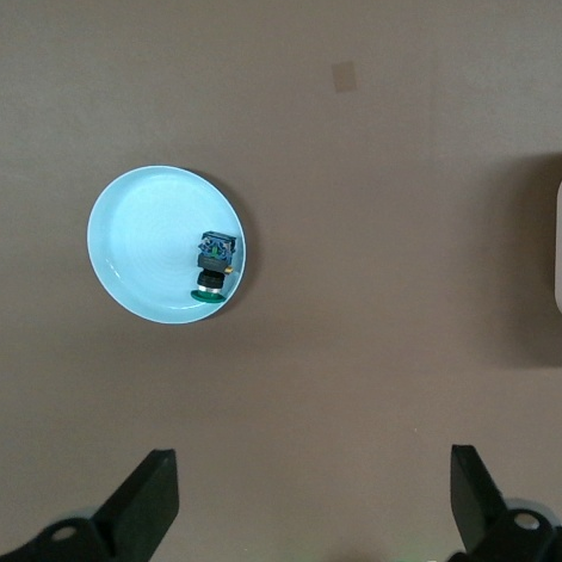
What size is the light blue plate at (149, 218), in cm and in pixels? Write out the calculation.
Real span ≈ 18.6 cm
Opposite edges: (87, 244), (244, 244)
Span in the image = 244 - 87 = 157 px
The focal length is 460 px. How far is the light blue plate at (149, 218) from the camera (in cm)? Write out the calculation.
Depth = focal length · real span / span in the image = 460 · 18.6 / 157 = 54.5 cm
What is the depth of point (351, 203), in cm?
53.0
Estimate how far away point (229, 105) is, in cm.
51.1
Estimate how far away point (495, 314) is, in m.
0.55
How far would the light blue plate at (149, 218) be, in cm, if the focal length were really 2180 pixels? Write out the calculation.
Depth = focal length · real span / span in the image = 2180 · 18.6 / 157 = 258.3 cm
